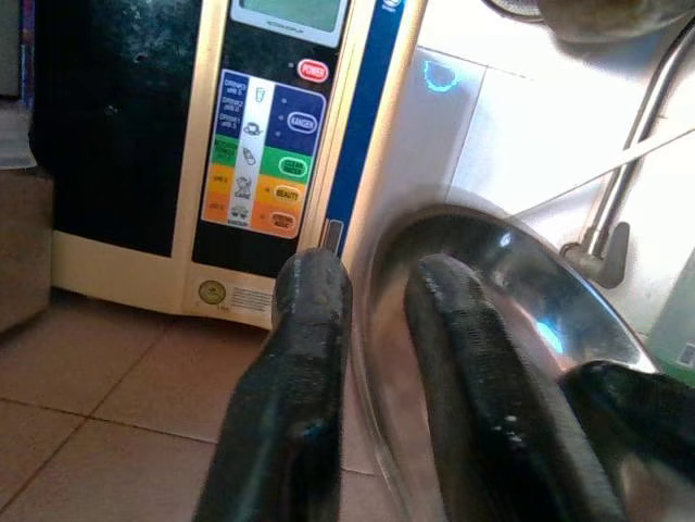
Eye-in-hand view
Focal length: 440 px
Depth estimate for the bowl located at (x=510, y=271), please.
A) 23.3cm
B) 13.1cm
A
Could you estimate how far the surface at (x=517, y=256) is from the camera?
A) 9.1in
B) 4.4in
A
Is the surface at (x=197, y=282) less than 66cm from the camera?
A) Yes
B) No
A
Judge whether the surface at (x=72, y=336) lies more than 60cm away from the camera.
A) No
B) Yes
A
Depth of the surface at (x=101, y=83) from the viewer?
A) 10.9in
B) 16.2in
A
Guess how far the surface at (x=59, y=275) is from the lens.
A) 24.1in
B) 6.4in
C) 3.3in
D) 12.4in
D
